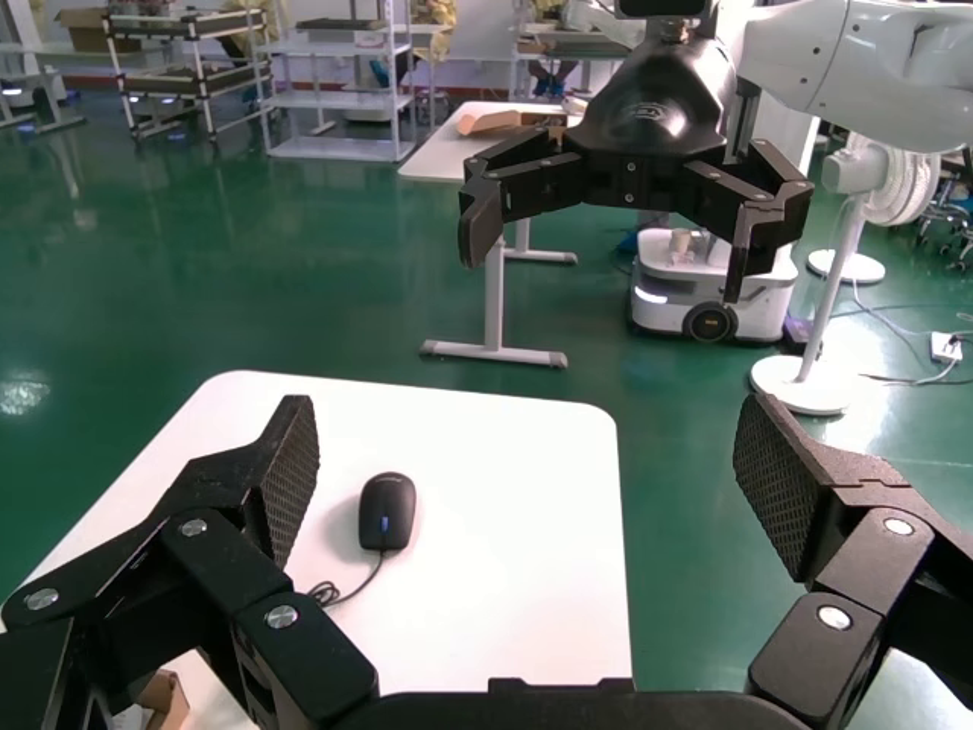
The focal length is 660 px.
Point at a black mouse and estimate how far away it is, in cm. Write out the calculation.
Pixel: (385, 510)
Opposite edges: (387, 473), (387, 551)
Size in the image = 551 - 473 = 78 px
True size ≈ 8.0 cm
Depth = focal length · true size / size in the image = 660 · 8.0 / 78 = 67.7 cm
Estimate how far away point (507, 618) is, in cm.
63.3
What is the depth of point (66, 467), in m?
2.08
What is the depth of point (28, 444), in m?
2.16
